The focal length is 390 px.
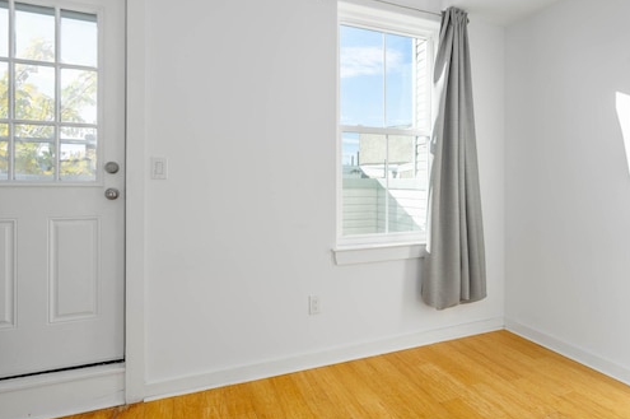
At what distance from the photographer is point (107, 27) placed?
1988mm

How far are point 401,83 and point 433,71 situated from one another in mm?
238

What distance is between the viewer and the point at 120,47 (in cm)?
201

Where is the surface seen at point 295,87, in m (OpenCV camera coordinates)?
(-0.11, -0.72, 2.26)

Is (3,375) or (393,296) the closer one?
(3,375)

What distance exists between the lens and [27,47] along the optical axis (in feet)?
6.28

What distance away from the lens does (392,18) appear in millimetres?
2492

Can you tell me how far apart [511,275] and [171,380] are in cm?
240

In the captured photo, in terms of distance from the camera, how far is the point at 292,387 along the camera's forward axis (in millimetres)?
2180

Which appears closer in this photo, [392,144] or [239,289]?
[239,289]

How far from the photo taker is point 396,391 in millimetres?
2094

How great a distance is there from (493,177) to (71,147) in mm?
2713

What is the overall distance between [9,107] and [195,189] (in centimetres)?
89

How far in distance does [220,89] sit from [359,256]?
129 centimetres

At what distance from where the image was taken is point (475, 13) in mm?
2609

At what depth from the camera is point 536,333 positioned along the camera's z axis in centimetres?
268

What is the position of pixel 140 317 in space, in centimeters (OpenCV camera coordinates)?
(-86, 54, 206)

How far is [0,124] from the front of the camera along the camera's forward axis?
1.90 metres

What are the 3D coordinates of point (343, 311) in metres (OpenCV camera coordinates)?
(0.19, 0.63, 2.47)

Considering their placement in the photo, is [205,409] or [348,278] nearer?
[205,409]

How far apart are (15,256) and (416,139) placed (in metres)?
2.38
